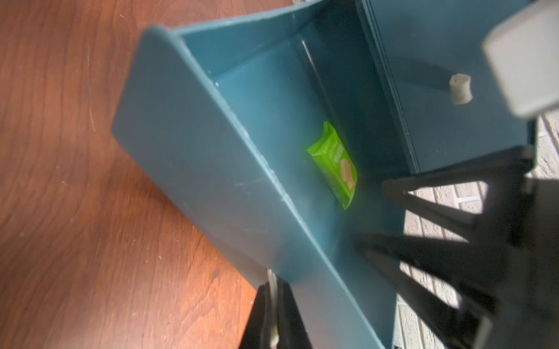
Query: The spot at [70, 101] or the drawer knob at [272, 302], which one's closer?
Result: the drawer knob at [272, 302]
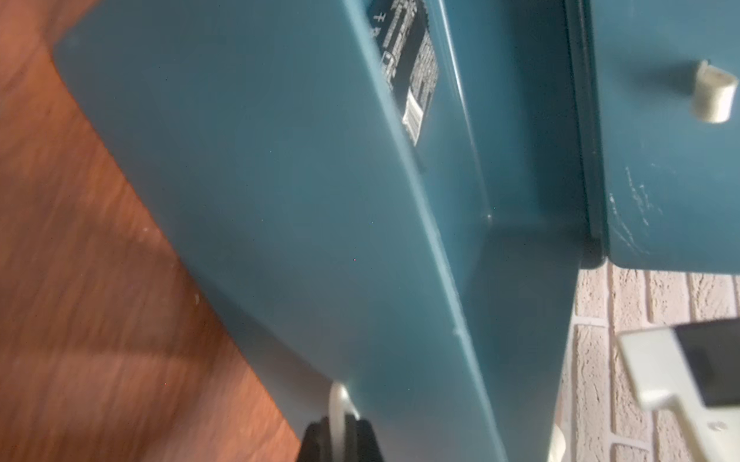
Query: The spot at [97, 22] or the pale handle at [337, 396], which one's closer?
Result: the spot at [97, 22]
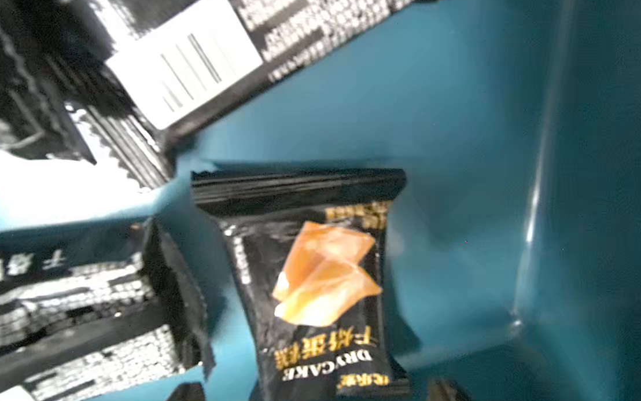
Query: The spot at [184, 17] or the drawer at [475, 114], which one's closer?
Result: the spot at [184, 17]
